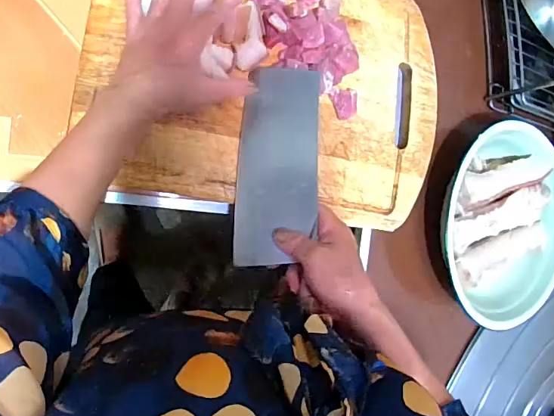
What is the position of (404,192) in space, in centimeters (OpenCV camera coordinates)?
(14.7, -1.7, 51.8)

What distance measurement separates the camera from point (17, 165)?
1.309ft

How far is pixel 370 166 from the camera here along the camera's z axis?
0.50 meters

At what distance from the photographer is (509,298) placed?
55.4cm

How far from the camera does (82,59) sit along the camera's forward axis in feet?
1.30

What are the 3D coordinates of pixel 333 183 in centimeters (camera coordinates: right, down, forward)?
(5.9, -2.5, 48.6)

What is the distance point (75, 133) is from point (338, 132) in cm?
26.9

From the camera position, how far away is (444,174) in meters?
0.57

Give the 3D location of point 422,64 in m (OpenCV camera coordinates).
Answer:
(0.182, -0.165, 0.520)

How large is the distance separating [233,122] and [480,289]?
365mm

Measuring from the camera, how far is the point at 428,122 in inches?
20.69

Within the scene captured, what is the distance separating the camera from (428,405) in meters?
0.26

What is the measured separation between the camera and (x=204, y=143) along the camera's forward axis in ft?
1.46

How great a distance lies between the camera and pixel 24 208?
11.08 inches
